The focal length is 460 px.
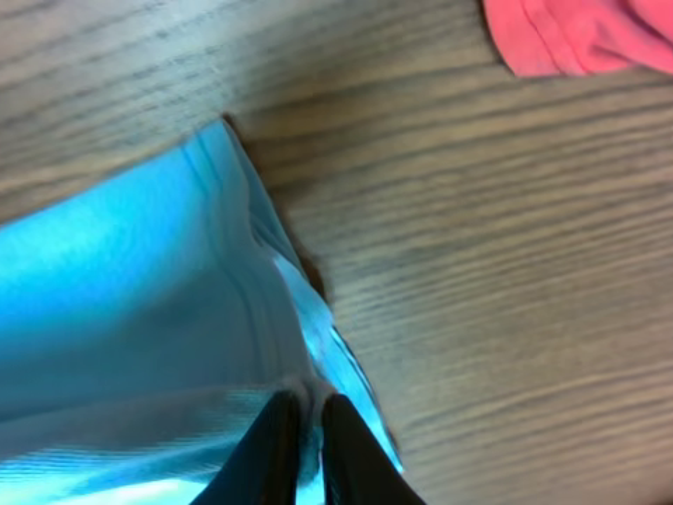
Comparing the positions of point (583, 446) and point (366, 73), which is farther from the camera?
point (583, 446)

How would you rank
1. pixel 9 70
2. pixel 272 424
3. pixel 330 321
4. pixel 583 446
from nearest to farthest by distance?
pixel 272 424 < pixel 9 70 < pixel 330 321 < pixel 583 446

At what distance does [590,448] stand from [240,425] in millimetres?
217

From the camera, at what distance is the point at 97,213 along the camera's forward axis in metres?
0.158

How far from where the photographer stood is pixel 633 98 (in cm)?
16.8

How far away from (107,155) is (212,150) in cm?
3.7

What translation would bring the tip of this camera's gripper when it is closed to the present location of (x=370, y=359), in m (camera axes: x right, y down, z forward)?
(0.021, 0.014, 0.114)

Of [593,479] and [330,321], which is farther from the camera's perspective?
[593,479]

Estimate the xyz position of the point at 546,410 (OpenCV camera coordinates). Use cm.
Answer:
(10.5, 8.0, 23.5)

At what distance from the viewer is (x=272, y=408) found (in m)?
0.082

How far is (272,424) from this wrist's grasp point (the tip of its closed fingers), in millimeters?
20

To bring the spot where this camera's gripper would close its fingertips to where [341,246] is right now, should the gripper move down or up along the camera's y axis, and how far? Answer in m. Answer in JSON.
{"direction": "up", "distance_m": 0.037}

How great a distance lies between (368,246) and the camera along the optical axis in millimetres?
182

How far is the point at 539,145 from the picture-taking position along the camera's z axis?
0.171 m

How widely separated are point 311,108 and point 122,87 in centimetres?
6.3

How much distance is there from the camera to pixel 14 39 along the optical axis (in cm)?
13.5

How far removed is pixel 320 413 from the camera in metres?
0.087

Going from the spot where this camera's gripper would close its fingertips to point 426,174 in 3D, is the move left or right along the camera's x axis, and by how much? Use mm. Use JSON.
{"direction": "right", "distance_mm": 39}

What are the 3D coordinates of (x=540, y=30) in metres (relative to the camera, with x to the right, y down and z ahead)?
(0.065, -0.071, 0.148)

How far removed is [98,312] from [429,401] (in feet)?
0.509

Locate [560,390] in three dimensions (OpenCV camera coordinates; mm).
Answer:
(110, 68, 230)

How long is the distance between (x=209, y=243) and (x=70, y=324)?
0.065 metres

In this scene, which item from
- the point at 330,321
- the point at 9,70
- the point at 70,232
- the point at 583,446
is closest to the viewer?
the point at 9,70

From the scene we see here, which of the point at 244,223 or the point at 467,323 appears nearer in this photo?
the point at 244,223

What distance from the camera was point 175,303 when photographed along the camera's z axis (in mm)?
164

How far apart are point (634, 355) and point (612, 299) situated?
0.039 m

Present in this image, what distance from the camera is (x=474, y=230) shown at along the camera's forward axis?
184 millimetres
